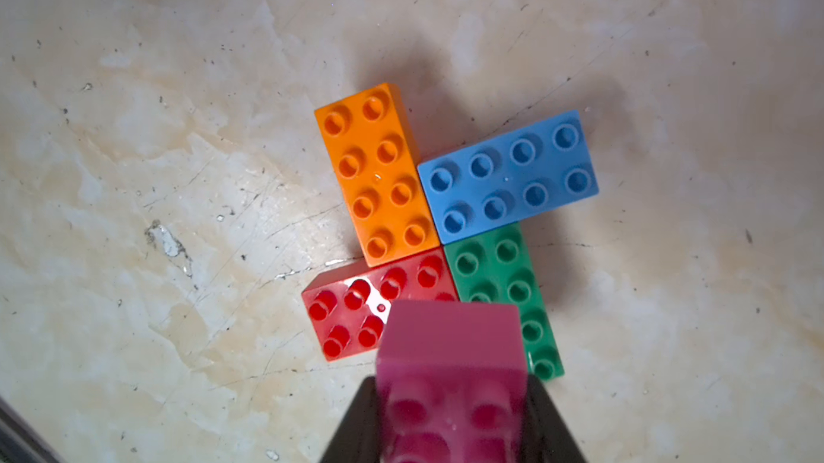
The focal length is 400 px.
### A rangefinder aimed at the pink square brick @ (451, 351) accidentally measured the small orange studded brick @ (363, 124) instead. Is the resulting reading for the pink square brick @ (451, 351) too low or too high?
Too high.

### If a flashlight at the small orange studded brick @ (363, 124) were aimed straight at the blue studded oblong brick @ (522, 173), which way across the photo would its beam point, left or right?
Right.

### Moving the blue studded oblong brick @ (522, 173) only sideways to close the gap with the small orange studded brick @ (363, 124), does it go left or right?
Left.

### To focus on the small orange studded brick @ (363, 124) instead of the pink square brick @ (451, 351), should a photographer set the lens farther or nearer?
Farther.

